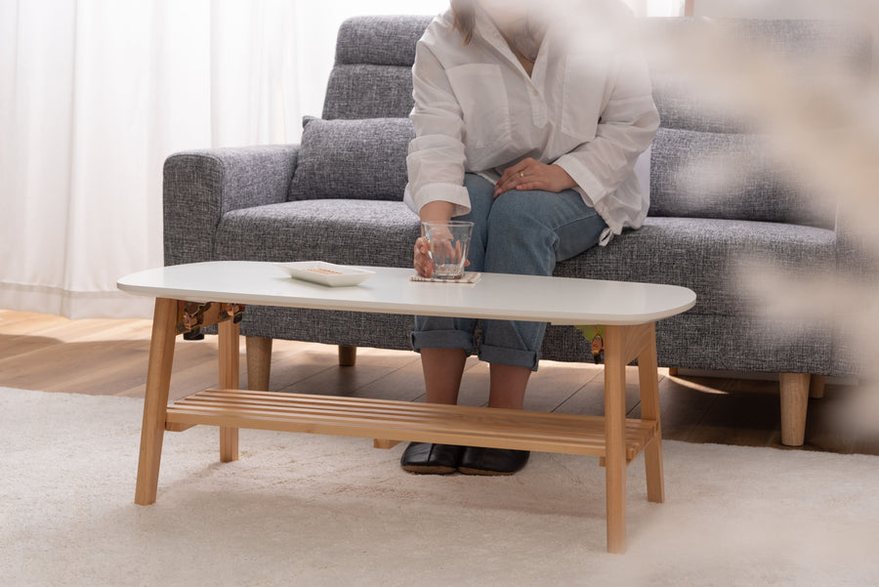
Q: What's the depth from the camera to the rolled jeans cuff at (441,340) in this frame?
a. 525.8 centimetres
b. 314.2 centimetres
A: b.
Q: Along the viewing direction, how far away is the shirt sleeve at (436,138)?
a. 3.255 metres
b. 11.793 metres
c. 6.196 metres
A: a.
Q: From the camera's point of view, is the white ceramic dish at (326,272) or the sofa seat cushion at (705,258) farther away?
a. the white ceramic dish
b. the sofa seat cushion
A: b.
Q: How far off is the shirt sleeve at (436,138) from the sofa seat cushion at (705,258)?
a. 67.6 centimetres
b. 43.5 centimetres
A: a.
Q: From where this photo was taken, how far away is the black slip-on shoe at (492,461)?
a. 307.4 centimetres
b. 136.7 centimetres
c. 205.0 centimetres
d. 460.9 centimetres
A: a.
